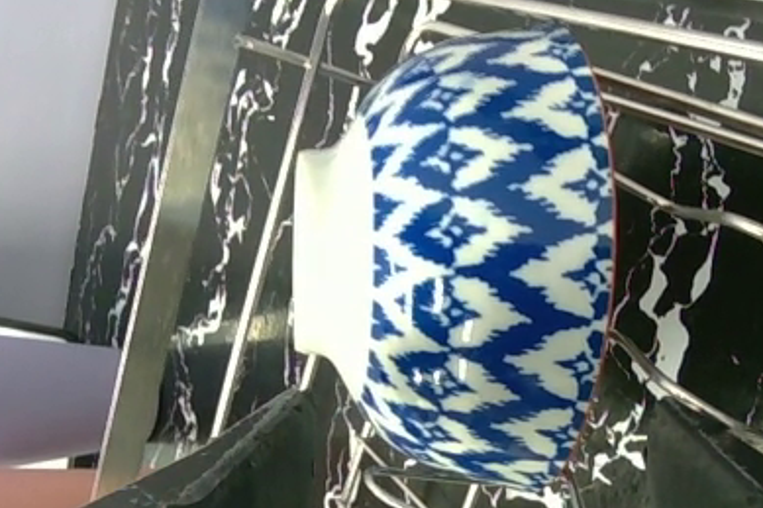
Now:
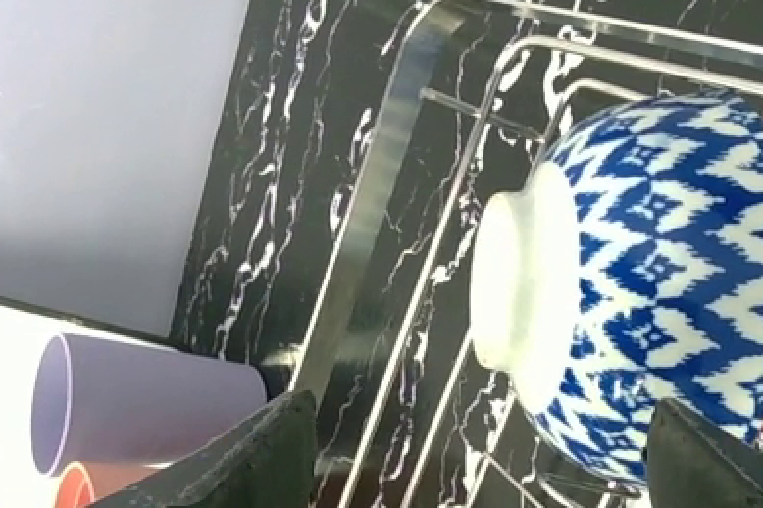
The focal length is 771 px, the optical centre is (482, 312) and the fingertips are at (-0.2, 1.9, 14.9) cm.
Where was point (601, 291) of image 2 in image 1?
[395, 260]
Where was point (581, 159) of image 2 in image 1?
[381, 107]
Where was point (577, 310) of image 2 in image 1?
[372, 284]
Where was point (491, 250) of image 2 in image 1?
[301, 217]
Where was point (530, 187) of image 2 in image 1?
[339, 143]
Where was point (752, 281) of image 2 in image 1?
[564, 242]
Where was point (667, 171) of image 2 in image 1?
[468, 116]
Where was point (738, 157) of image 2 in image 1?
[551, 97]
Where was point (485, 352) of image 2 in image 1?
[298, 334]
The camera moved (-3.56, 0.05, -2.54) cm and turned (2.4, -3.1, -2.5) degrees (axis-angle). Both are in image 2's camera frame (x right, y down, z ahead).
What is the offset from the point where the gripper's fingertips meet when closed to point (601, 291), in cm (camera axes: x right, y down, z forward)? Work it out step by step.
Match in image 1: (395, 260)
Lens distortion: small
Corrected for the turn = (395, 260) rotated by (-2.4, 3.1, 2.5) degrees = (439, 290)
Parallax in x = 439 - 601 = -162 px
Pixels from centre = 439 - 482 = -43 px
Depth = (focal length * move right - pixels from centre * move ahead) / parallax = (771 * (-3.56) - (-43) * (-2.54)) / (-162) = (-2744.76 - 109.22) / (-162) = -2853.98 / (-162) = 17.6 cm
Right of the camera = (x - centre x) * depth / focal length = (601 - 482) * 17.6 / 771 = 2.7 cm
Down from the camera = (y - centre y) * depth / focal length = (291 - 312) * 17.6 / 771 = -0.5 cm
From the fingertips = (right, down, depth) - fingertips = (2.7, -0.5, 17.6) - (-0.2, 1.9, 14.9) = (2.9, -2.4, 2.7) cm
Would closing now pinch that exact spot? no
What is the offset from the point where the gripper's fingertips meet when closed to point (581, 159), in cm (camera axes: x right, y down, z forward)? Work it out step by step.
Match in image 1: (381, 107)
Lens distortion: small
Corrected for the turn = (381, 107) rotated by (-2.4, 3.1, 2.5) degrees = (432, 139)
Parallax in x = 432 - 581 = -149 px
Pixels from centre = 432 - 482 = -50 px
Depth = (focal length * move right - pixels from centre * move ahead) / parallax = (771 * (-3.56) - (-50) * (-2.54)) / (-149) = (-2744.76 - 127) / (-149) = -2871.76 / (-149) = 19.3 cm
Right of the camera = (x - centre x) * depth / focal length = (581 - 482) * 19.3 / 771 = 2.5 cm
Down from the camera = (y - centre y) * depth / focal length = (159 - 312) * 19.3 / 771 = -3.8 cm
From the fingertips = (right, down, depth) - fingertips = (2.5, -3.8, 19.3) - (-0.2, 1.9, 14.9) = (2.7, -5.7, 4.4) cm
Would closing now pinch that exact spot? no
